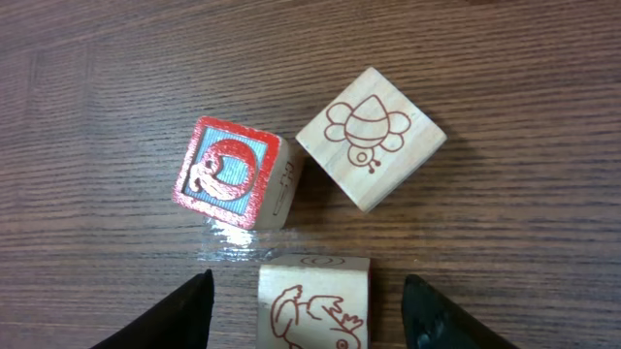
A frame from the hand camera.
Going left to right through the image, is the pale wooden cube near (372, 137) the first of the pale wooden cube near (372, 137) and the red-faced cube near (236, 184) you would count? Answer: no
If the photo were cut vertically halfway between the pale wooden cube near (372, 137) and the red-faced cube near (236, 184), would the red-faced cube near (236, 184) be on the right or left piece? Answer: left
